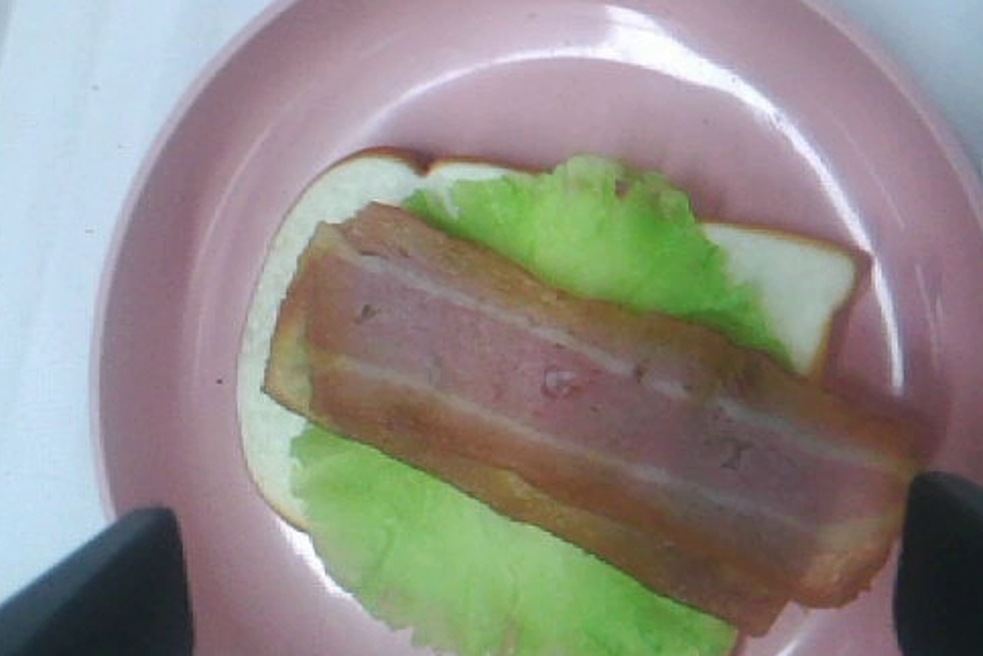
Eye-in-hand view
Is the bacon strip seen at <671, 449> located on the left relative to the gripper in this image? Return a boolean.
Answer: False
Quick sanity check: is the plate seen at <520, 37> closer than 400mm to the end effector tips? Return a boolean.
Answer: True
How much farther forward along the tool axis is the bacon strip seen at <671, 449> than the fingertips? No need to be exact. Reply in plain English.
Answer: Still 86mm.
